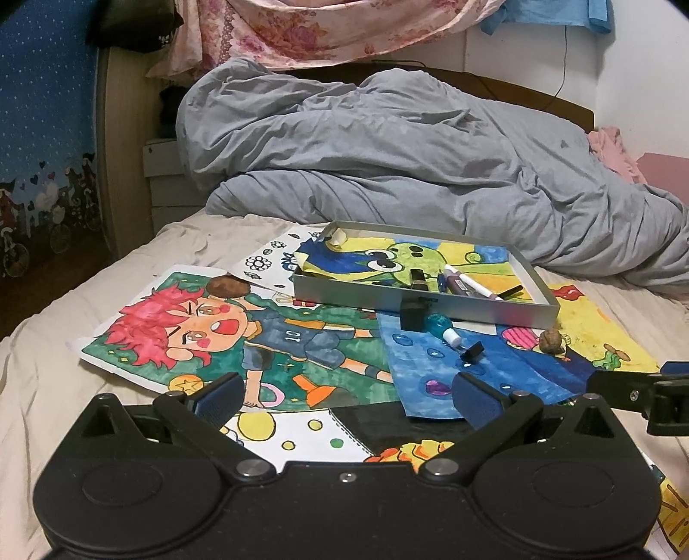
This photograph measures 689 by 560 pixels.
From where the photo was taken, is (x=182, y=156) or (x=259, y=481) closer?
(x=259, y=481)

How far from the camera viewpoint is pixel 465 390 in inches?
4.93

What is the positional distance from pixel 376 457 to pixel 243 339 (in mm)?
184

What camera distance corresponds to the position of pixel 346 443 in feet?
0.707

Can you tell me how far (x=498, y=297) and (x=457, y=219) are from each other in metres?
0.228

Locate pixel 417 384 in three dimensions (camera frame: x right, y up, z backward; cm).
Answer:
(6.3, -7.9, -28.0)

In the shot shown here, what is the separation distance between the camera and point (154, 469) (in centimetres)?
5.1

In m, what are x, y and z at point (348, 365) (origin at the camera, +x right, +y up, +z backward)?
(0.000, -0.066, -0.302)

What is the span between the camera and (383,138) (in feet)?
2.008

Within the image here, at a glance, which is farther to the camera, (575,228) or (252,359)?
(575,228)

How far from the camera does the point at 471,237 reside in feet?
1.877

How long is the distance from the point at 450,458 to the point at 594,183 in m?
0.728

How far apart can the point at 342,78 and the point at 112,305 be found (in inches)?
45.43

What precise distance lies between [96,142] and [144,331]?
91.4 cm

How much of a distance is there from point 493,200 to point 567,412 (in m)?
0.572

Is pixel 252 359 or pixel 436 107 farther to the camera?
pixel 436 107

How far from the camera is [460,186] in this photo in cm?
60.3

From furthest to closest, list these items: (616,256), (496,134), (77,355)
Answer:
(496,134) > (616,256) > (77,355)

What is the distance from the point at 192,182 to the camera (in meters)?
0.779

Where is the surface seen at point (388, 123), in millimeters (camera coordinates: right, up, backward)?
(86, 373, -623)

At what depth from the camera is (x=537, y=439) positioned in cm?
8.1

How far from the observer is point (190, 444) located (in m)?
0.066

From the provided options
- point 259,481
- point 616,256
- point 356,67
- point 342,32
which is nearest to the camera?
point 259,481
